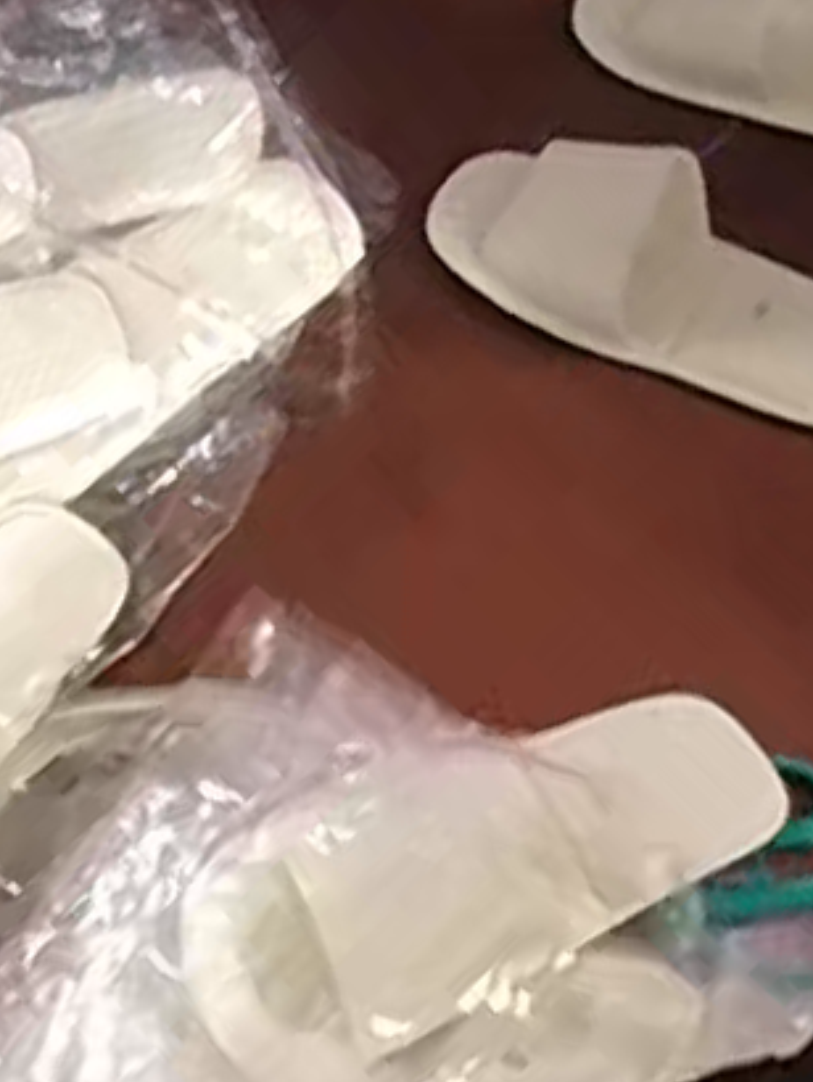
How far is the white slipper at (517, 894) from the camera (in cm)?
58.4
